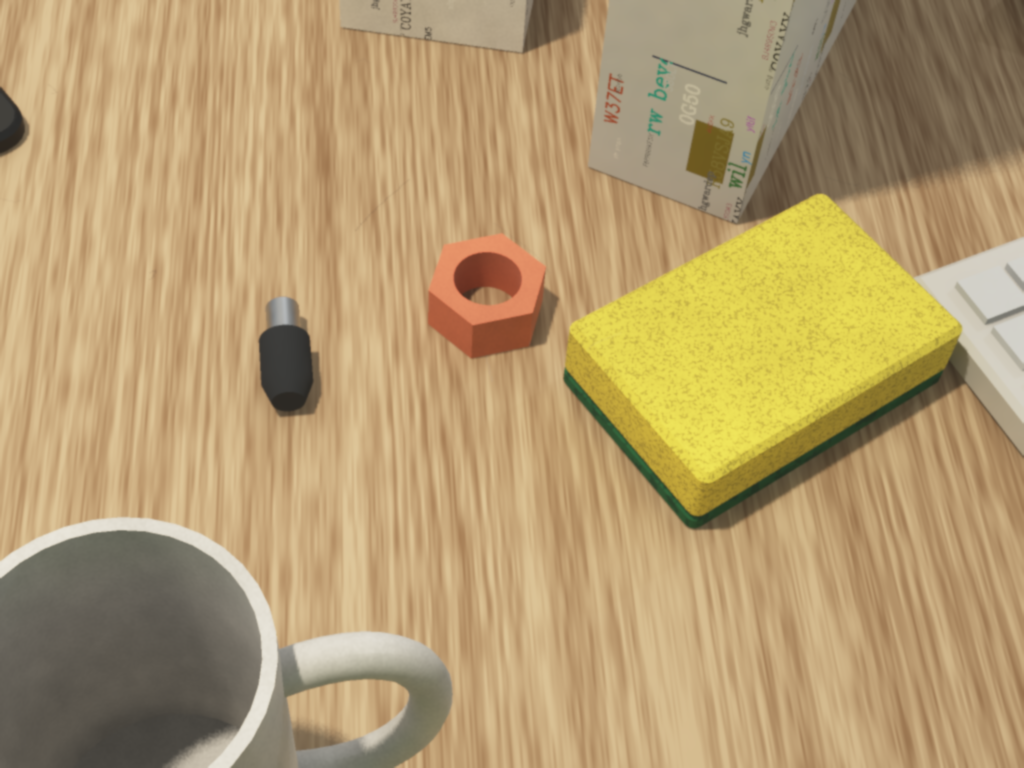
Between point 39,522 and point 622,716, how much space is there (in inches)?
6.68

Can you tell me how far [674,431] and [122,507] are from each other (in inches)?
6.14

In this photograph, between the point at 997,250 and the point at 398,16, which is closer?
the point at 997,250

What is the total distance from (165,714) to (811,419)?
19.1cm

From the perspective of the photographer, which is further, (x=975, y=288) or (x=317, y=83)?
(x=317, y=83)

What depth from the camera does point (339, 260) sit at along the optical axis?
49.0 centimetres

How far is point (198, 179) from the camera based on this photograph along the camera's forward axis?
507 millimetres

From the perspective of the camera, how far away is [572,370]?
1.499ft

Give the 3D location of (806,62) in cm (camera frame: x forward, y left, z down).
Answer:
(51.0, -9.7, -10.6)

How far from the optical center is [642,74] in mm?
476

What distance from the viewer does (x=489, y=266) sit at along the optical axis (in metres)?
0.479

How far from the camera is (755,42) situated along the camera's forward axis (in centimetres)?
44.7

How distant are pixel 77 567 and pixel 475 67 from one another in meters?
0.275

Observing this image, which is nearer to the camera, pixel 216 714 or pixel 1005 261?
pixel 216 714

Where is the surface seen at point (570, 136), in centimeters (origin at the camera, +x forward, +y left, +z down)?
(52.7, -2.0, -8.4)

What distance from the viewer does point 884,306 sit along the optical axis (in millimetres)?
455

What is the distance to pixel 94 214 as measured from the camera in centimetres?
49.6
